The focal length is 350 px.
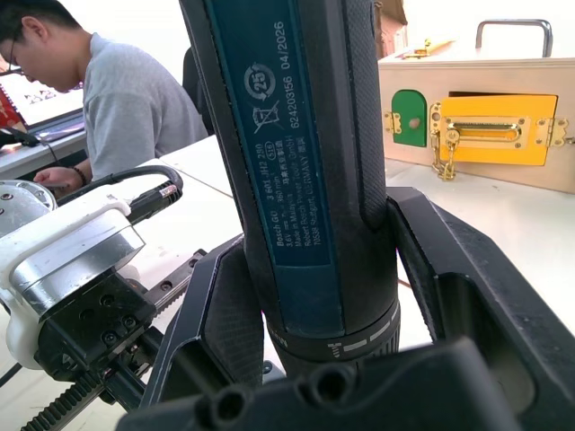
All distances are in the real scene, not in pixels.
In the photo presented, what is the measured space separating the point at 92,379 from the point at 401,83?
0.40 meters

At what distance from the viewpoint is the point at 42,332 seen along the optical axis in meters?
0.13

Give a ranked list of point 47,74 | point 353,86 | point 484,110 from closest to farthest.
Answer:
point 353,86 → point 484,110 → point 47,74

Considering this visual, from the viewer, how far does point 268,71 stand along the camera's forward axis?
0.06 meters

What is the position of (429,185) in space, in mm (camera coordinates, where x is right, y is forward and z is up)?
(162, 399, 33)

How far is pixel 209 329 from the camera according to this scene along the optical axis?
6.7cm

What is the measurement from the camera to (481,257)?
63mm

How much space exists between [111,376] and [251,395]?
10.6 cm

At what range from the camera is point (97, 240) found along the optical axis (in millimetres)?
123

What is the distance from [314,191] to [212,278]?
0.099 feet

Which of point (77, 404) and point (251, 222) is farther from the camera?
point (77, 404)

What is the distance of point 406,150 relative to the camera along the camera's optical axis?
43.6 centimetres

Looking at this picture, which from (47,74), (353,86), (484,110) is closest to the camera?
(353,86)

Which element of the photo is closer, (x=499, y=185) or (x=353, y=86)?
(x=353, y=86)

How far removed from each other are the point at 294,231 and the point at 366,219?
1.5 centimetres

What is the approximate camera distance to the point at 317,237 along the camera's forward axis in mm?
71

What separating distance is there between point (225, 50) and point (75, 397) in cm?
14.2

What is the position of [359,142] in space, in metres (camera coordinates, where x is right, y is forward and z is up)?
(0.014, 0.067, 0.014)

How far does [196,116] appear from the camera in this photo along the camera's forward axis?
1.00 metres

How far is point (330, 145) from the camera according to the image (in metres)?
0.07

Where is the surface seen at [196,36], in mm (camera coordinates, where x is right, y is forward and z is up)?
(-17, 63, 32)

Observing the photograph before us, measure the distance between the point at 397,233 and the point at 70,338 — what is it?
12.7 cm

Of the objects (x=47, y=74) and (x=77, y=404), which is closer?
(x=77, y=404)
